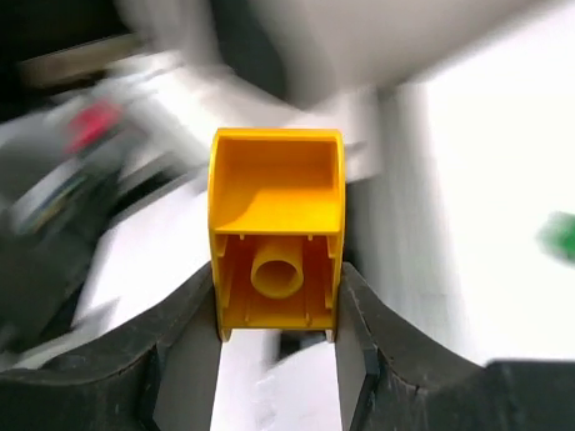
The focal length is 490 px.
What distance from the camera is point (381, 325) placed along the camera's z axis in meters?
0.094

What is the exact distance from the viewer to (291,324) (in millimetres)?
131

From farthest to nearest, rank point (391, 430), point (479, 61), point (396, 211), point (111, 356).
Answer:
point (479, 61), point (396, 211), point (111, 356), point (391, 430)

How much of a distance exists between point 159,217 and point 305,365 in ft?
1.612

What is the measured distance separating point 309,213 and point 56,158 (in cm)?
288.0

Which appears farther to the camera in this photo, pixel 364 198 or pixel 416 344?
pixel 364 198

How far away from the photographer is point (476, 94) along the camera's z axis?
21.96 inches

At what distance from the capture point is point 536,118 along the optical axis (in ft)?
1.593

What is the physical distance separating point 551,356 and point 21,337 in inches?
77.24

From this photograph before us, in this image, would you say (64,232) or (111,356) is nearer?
(111,356)

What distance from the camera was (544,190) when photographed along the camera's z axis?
17.22 inches

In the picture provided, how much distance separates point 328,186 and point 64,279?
2.244 metres

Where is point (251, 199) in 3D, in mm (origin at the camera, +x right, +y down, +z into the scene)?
(-9, -4, 122)

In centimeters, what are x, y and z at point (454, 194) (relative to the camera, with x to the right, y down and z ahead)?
(17.2, -2.2, 50.0)

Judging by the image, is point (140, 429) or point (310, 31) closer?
point (140, 429)

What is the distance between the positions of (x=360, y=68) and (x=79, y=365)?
689 mm

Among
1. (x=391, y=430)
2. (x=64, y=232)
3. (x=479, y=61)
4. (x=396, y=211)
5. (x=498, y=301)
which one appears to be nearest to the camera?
(x=391, y=430)

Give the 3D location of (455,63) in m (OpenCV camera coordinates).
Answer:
(0.212, -0.193, 0.611)

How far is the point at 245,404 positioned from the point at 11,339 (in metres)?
1.650

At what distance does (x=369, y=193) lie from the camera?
586 millimetres

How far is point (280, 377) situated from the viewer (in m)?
0.513

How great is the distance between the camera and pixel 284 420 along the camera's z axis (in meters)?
0.480

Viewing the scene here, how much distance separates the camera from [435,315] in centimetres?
44.3
